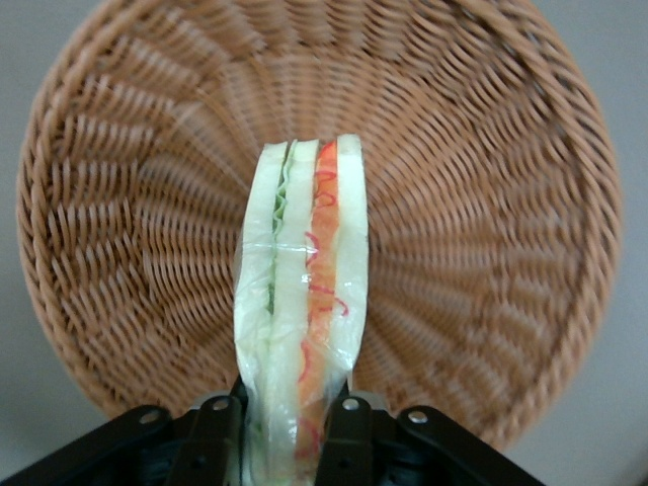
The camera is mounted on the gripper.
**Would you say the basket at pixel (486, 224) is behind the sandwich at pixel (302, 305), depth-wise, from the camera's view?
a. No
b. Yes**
b

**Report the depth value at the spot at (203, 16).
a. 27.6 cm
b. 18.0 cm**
b

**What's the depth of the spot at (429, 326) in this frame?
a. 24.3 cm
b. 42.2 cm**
a

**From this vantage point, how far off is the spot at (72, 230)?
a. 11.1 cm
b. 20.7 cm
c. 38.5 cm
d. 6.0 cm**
b

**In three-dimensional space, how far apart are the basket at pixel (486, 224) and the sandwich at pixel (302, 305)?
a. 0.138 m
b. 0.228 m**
a

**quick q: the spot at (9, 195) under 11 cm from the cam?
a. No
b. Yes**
a

